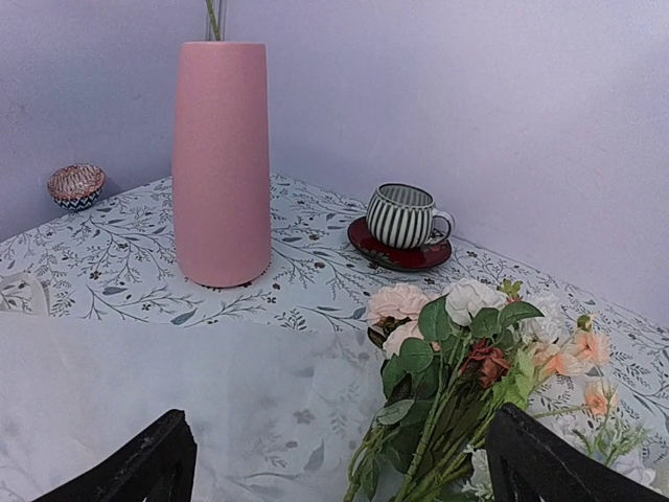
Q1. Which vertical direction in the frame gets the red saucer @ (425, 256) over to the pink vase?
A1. up

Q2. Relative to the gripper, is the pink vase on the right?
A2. nope

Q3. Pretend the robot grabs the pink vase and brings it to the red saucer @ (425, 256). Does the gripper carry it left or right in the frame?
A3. right

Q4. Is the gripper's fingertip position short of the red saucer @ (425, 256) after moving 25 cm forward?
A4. yep

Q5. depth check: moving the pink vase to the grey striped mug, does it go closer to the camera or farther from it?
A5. farther

